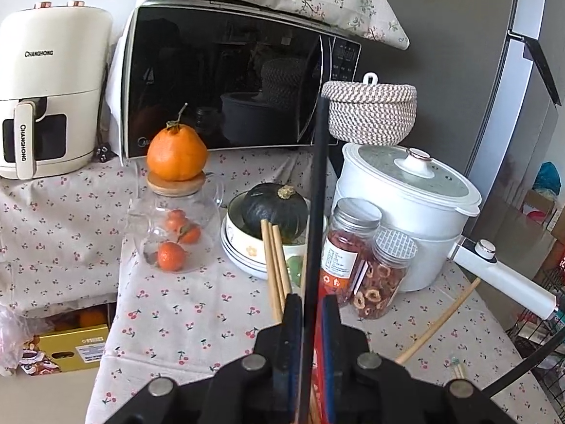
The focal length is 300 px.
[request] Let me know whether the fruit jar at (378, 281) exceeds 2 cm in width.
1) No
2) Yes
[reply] 2)
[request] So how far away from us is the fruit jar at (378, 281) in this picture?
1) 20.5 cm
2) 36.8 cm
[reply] 2)
